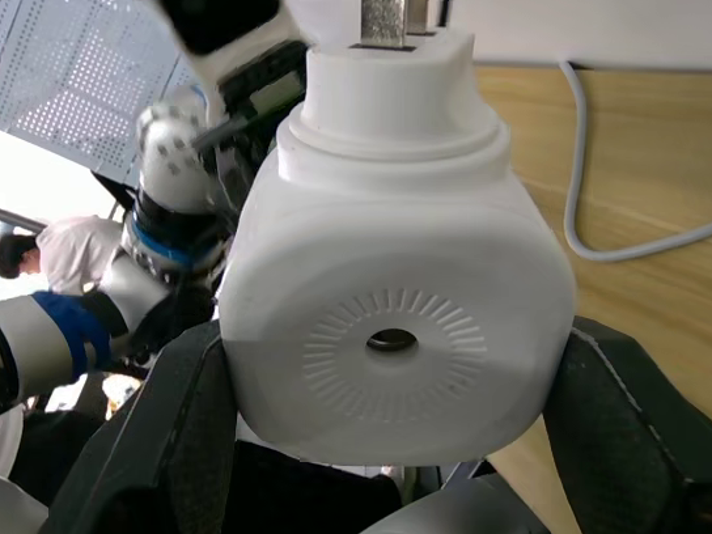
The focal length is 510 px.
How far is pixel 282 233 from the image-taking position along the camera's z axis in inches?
2.83

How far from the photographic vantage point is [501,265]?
74 millimetres

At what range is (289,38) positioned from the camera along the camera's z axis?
7.83 inches

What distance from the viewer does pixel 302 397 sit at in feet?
0.292

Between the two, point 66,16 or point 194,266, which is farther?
point 66,16

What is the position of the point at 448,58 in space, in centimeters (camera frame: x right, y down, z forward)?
(1.3, -2.9, 7.1)

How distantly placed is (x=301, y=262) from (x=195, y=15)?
15.4cm

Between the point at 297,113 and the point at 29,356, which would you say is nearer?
the point at 297,113

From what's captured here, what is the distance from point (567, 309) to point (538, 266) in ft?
0.035

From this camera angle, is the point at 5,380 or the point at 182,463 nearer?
the point at 182,463

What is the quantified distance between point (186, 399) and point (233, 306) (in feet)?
0.052

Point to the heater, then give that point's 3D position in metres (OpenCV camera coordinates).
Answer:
(398, 299), at (0.006, 0.005, 0.078)

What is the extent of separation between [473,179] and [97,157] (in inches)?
55.60

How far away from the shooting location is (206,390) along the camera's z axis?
0.076 meters

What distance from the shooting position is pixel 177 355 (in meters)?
0.080

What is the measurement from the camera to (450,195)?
74 millimetres

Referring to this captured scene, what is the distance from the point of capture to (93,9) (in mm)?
1168

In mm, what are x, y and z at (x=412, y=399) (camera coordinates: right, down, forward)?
(10, 24, 90)
